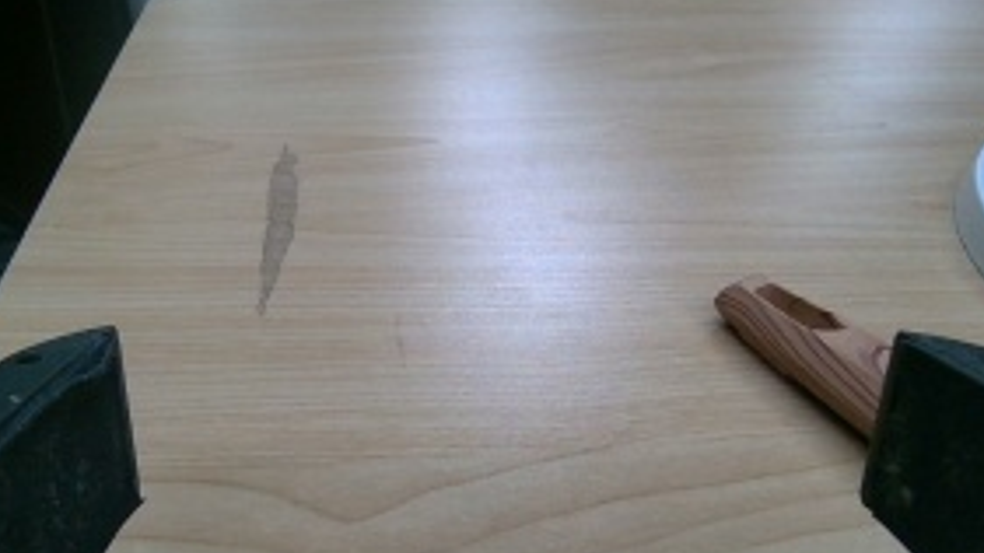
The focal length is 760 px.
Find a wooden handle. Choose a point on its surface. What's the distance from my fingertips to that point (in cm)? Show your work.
Where the fingertips would meet: at (488, 360), depth ≈ 11.2 cm
Wooden handle: at (810, 344), depth ≈ 17.4 cm
Forward = object depth - fingertip depth = 17.4 - 11.2 = 6.2 cm
Right of the fingertips ≈ 8.0 cm
Down from the fingertips ≈ -0.2 cm
Straight-line distance = √(forward² + right² + down²) = √(6.2² + 8.0² + (-0.2)²) = 10.1 cm
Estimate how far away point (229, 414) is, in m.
0.171
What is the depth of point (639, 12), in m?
0.383
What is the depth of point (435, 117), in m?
0.287
